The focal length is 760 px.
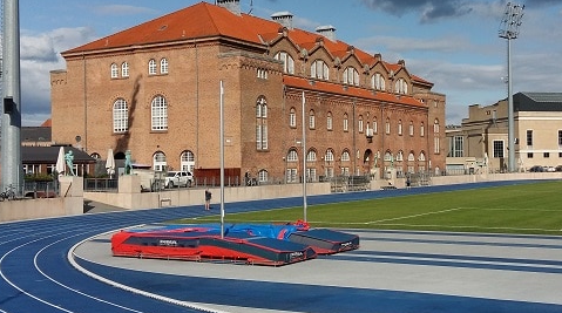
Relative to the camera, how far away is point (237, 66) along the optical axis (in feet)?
224

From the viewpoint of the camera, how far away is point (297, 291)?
65.9 feet

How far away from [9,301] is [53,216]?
1154 inches

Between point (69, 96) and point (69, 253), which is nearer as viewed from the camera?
point (69, 253)

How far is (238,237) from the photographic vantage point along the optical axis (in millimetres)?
28065

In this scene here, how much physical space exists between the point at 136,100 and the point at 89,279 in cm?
5183

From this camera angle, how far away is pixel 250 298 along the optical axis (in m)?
19.3

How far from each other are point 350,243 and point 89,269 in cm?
925

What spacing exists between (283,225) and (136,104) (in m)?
46.1

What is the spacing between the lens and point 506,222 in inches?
1530

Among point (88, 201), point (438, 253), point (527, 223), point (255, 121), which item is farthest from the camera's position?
point (255, 121)

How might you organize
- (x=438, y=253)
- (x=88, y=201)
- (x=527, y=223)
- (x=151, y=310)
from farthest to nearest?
1. (x=88, y=201)
2. (x=527, y=223)
3. (x=438, y=253)
4. (x=151, y=310)

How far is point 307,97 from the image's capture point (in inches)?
3140

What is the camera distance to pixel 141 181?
59934mm

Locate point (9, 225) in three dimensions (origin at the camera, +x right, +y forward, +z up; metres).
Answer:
(-14.23, 41.56, -3.63)

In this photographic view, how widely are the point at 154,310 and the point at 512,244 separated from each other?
16343mm

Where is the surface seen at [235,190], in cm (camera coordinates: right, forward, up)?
(-364, 6177, -272)

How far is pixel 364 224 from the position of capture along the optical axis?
39641mm

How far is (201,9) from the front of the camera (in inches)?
3030

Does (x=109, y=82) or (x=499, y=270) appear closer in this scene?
(x=499, y=270)

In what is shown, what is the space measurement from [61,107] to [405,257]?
194 ft

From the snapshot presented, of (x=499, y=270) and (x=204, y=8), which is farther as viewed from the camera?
(x=204, y=8)

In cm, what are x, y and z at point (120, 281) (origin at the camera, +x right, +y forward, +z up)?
(-459, 2244, -360)
